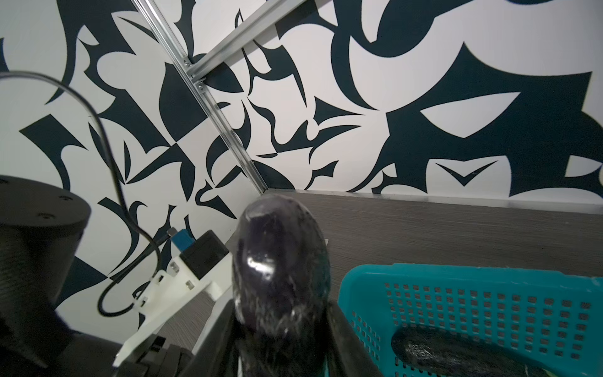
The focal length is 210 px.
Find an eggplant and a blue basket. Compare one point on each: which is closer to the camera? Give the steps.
Eggplant: pixel (271, 303), depth ~ 6.7 cm
Blue basket: pixel (535, 312), depth ~ 20.4 cm
Depths: 6.7 < 20.4
Closer to the camera: eggplant
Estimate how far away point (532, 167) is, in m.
0.327
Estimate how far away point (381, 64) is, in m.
0.356
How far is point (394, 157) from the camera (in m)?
0.452
